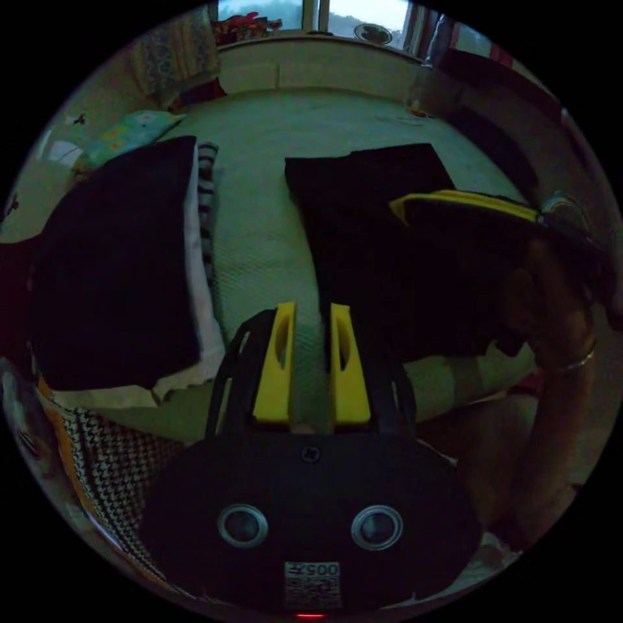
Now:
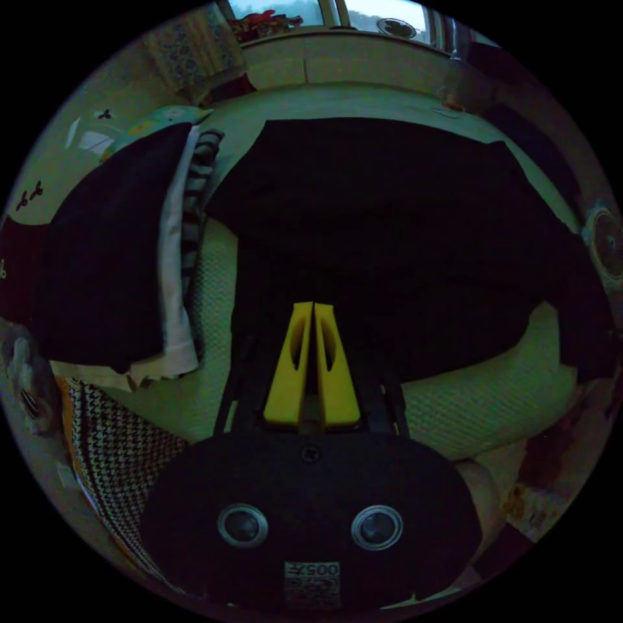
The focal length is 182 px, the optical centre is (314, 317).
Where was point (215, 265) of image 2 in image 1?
[232, 276]
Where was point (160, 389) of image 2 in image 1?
[185, 397]
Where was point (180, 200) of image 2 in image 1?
[197, 216]
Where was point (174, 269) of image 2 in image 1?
[202, 282]
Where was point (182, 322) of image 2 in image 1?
[214, 330]
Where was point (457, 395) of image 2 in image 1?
[436, 359]
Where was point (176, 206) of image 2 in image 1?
[194, 221]
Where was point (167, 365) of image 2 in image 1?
[203, 371]
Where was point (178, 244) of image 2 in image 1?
[201, 258]
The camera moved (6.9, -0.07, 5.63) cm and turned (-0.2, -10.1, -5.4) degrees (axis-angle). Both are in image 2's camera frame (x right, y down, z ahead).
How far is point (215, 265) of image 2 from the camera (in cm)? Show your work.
Same point in image 1: (232, 276)
Lens distortion: too large to triangulate
Depth ≈ 24.1 cm
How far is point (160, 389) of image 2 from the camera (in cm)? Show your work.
Same point in image 1: (185, 397)
Lens distortion: too large to triangulate
Depth ≈ 22.0 cm
